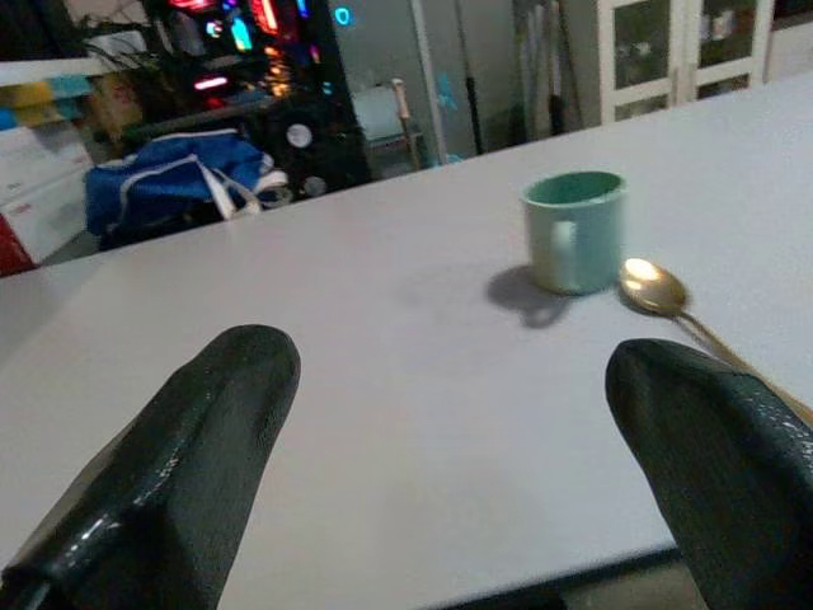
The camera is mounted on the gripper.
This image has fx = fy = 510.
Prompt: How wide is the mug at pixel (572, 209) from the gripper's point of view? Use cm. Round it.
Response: 7 cm.

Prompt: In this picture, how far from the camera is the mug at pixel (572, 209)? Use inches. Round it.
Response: 14 in.

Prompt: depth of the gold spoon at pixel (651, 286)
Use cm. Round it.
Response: 37 cm.

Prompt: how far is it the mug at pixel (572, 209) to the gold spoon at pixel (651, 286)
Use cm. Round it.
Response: 8 cm.

